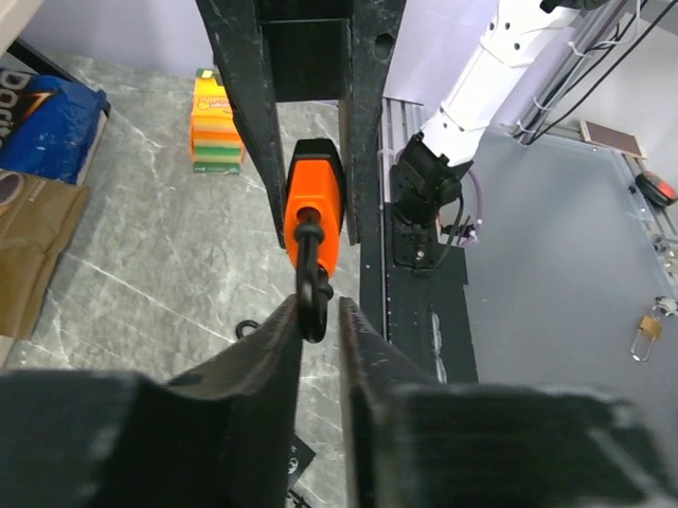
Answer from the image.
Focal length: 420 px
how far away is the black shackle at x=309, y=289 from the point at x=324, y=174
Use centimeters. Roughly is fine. About 5 centimeters.
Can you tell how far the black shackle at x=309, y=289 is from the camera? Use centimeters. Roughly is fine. Close to 13 centimeters.
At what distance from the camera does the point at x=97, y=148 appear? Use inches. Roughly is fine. Looks like 24 inches.
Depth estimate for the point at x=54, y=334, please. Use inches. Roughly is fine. 18 inches or so.
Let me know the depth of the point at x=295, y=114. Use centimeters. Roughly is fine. The depth is 74 centimeters.
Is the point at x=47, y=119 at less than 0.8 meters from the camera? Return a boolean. true
